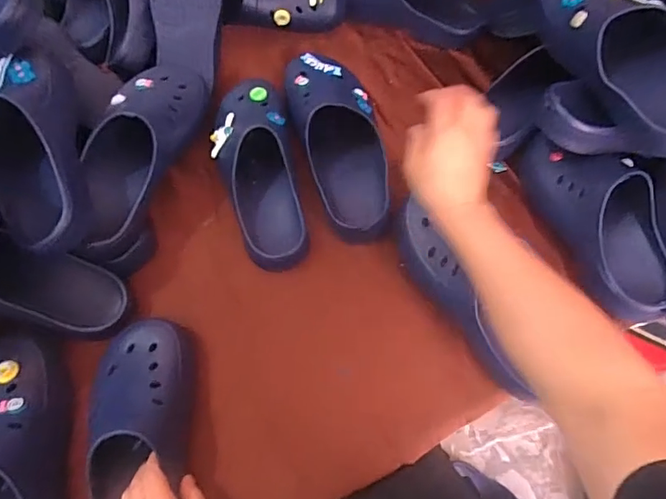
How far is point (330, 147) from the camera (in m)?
0.631
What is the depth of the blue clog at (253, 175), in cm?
66.9
